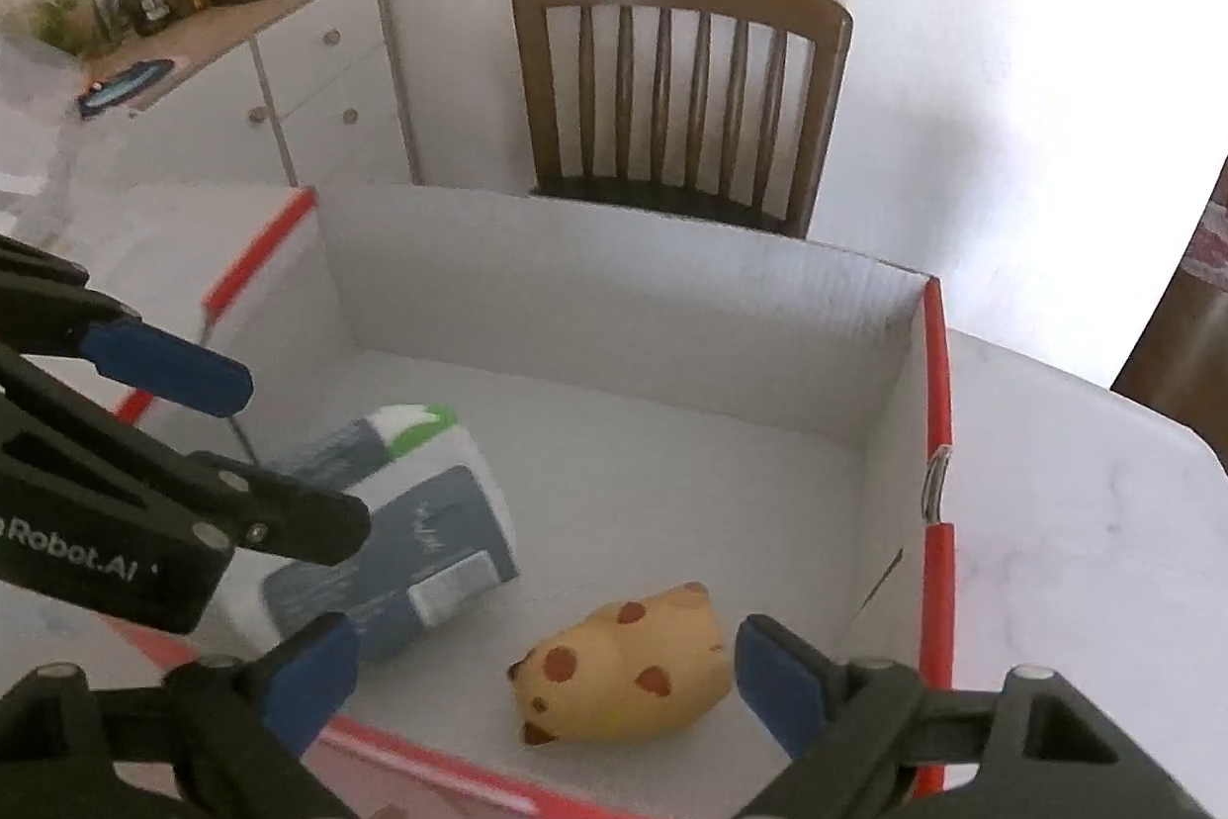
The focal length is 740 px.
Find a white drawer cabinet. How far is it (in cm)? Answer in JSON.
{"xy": [288, 74], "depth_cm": 84.9}
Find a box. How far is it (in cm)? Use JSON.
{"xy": [616, 302], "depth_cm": 31.7}
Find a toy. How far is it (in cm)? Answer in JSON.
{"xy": [623, 669], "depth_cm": 23.5}
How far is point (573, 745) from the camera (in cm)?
26.1
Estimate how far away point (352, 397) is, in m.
0.378
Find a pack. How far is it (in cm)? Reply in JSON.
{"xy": [416, 541], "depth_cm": 26.6}
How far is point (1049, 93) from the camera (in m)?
0.728
